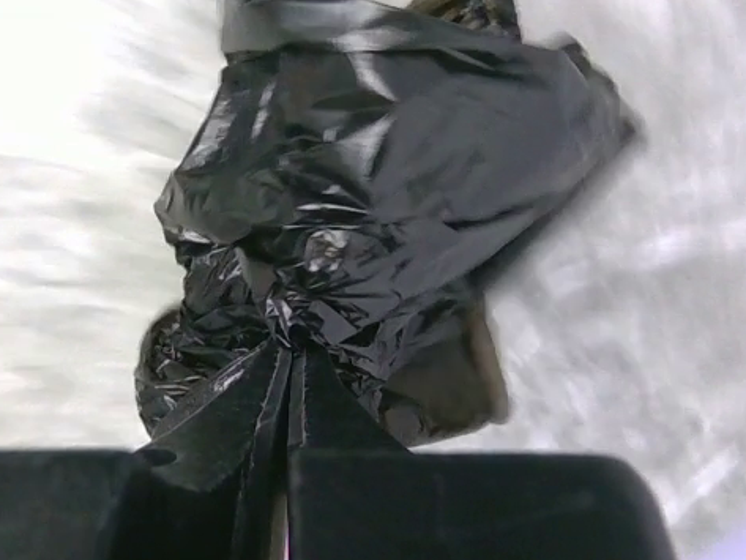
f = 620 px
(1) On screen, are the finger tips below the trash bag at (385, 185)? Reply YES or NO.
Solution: YES
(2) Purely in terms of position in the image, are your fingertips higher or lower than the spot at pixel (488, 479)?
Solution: higher
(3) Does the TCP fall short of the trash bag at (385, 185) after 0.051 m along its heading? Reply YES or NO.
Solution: NO
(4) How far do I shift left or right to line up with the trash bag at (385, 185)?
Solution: 0.020 m right
